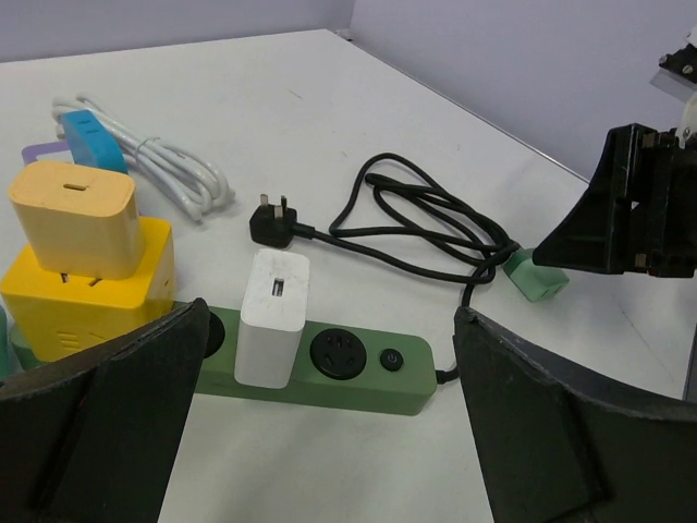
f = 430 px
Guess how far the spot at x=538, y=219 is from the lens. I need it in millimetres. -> around 501 mm
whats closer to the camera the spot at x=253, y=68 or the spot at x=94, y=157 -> the spot at x=94, y=157
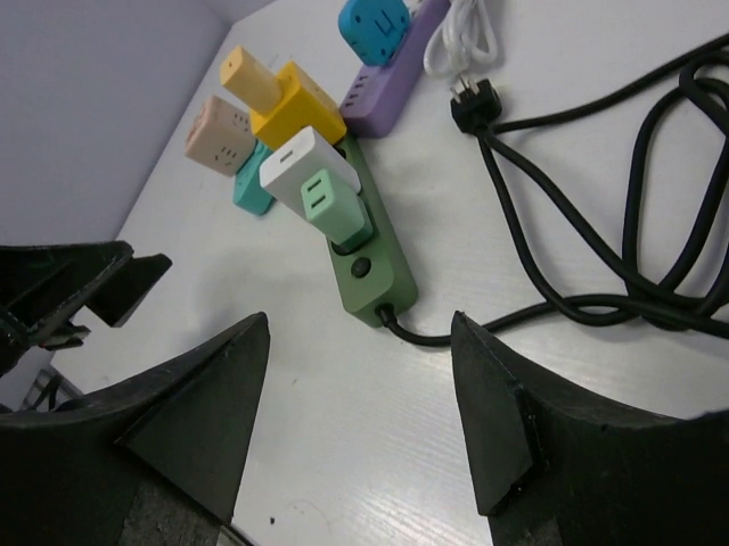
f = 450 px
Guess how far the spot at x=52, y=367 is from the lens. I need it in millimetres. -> around 683 mm
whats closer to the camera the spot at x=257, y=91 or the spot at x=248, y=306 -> the spot at x=257, y=91
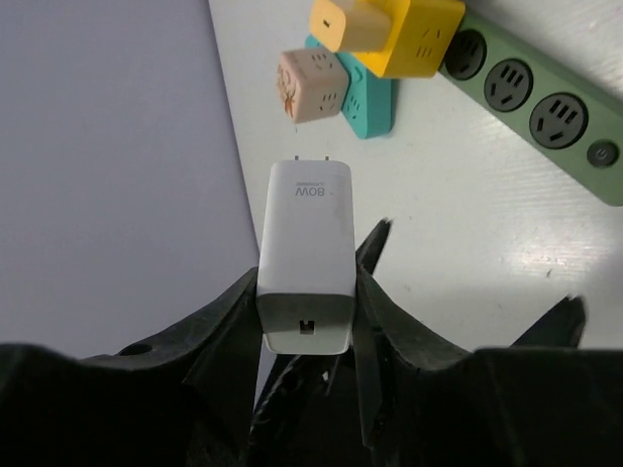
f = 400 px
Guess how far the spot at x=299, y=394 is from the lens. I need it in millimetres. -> around 176 mm
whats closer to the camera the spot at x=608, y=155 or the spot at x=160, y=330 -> the spot at x=608, y=155
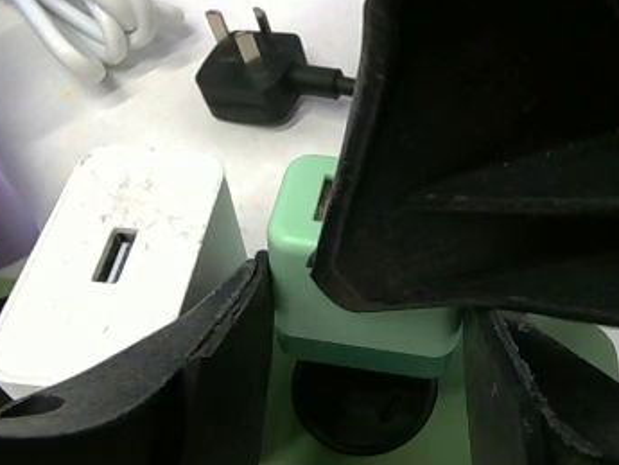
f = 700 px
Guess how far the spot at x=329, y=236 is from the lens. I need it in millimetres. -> around 115 mm
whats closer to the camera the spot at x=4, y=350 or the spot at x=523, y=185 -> the spot at x=523, y=185
